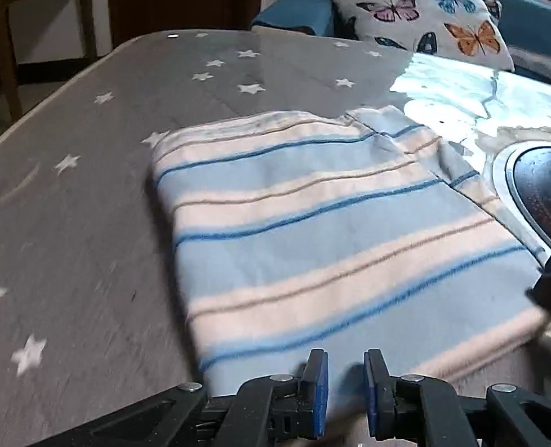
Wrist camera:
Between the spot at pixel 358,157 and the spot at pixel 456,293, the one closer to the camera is the spot at pixel 456,293.
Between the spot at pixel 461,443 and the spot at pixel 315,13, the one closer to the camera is the spot at pixel 461,443.
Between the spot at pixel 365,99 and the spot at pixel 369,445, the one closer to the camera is the spot at pixel 369,445.
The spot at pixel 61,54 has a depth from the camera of 217 centimeters.
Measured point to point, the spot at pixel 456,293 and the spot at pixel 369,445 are 8 centimeters apart.
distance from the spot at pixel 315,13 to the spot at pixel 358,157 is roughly 118 centimeters
